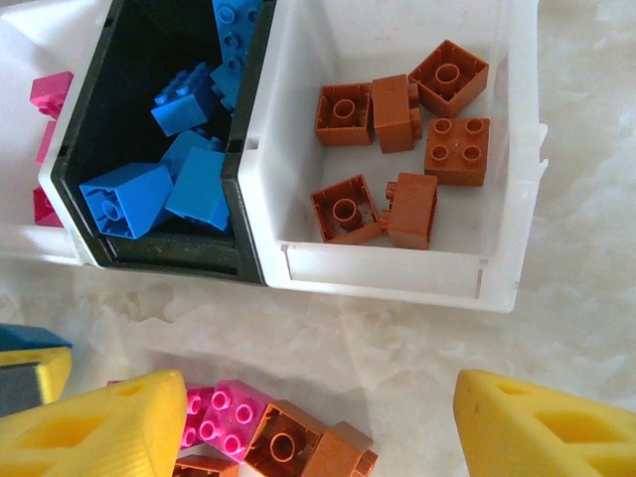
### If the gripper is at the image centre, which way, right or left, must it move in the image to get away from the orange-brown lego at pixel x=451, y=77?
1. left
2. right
1.

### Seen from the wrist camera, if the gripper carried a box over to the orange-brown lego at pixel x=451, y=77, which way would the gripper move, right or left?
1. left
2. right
2.

